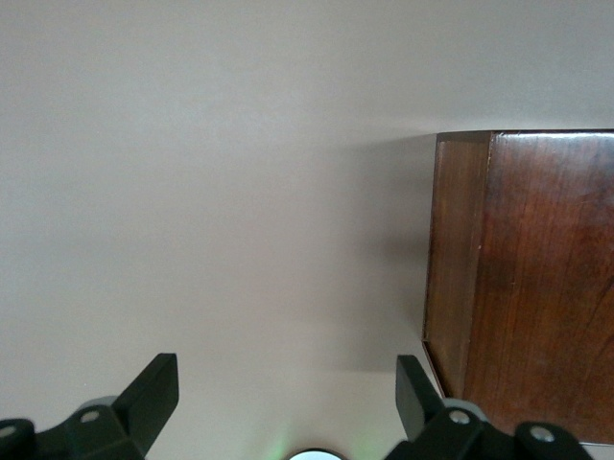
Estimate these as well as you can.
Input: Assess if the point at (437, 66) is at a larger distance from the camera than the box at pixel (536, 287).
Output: Yes.
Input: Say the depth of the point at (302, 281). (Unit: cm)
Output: About 62.5cm.
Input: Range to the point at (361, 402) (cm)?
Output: About 67.2cm.
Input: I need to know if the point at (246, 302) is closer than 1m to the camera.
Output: Yes.
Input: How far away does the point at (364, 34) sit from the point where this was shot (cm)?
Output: About 52.6cm.
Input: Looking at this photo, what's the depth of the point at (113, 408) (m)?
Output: About 0.114m.
